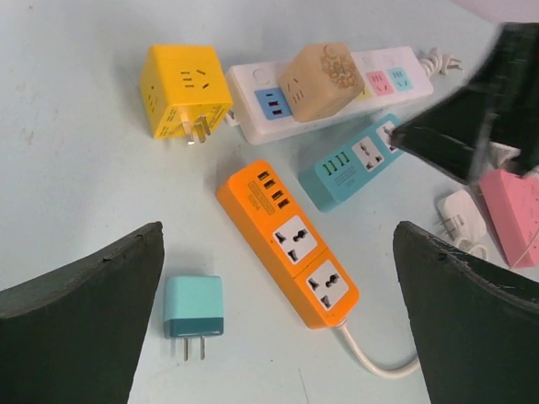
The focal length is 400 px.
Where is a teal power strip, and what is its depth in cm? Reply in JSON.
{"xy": [339, 174], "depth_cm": 40.5}
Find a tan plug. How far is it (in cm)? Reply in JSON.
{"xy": [320, 79], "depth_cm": 35.9}
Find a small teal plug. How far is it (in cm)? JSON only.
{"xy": [193, 293], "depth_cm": 29.8}
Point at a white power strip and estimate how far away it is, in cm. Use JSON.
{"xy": [396, 79], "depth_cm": 51.2}
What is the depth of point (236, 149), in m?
0.394
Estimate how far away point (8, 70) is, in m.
0.317
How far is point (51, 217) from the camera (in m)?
0.294
